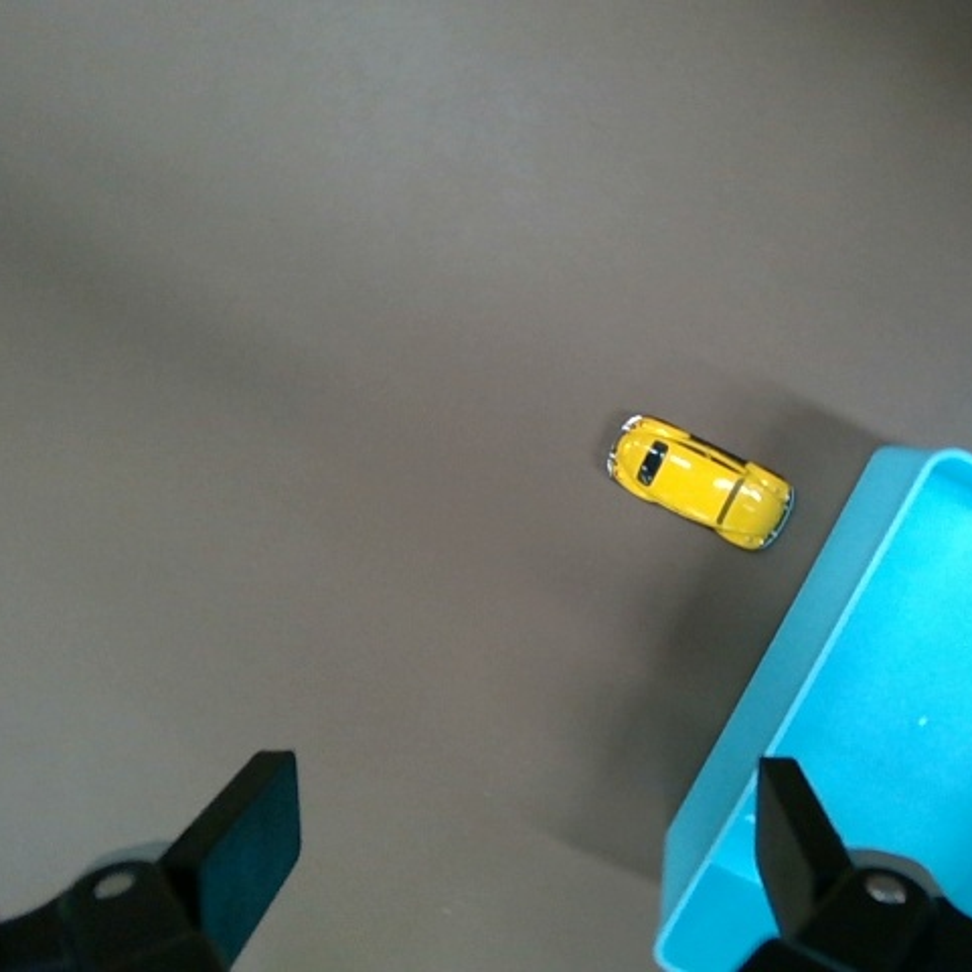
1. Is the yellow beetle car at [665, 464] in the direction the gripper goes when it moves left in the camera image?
no
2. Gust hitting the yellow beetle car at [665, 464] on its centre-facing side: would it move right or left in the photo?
right
